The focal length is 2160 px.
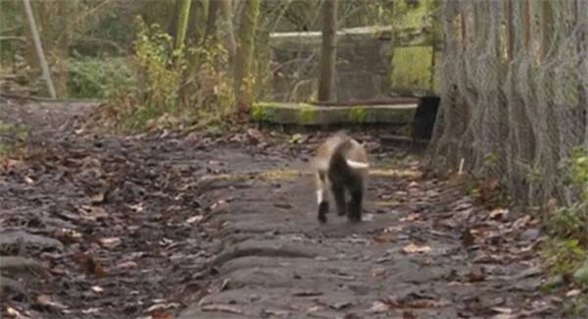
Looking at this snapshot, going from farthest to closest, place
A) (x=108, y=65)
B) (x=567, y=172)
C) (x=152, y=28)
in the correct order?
(x=108, y=65), (x=152, y=28), (x=567, y=172)

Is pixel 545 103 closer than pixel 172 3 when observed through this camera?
Yes

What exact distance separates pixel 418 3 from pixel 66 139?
23.0 feet

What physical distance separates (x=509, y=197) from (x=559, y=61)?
2337 millimetres

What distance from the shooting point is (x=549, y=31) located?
41.3 ft

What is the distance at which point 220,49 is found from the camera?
29.9 meters

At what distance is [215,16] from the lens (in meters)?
32.2

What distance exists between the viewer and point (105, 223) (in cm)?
1520

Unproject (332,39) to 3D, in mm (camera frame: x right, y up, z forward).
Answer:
(468, 1445, 26116)

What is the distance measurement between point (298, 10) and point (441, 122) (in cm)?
2701

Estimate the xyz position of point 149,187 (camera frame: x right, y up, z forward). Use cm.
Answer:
(-123, -24, 1831)

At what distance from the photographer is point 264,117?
24760mm

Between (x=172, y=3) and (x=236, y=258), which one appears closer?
(x=236, y=258)

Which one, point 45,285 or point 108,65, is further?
point 108,65

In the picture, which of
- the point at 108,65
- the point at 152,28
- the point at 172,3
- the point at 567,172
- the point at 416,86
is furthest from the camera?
the point at 108,65

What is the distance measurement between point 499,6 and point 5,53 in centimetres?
4612

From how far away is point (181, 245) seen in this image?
13691 mm

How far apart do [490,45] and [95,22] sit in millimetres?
43930

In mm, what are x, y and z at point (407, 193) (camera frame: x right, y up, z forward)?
(840, -255, 16047)

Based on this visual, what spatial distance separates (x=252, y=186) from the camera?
55.4 ft

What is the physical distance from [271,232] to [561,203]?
1918 mm

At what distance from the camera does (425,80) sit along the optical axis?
1976cm

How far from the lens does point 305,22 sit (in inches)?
1769
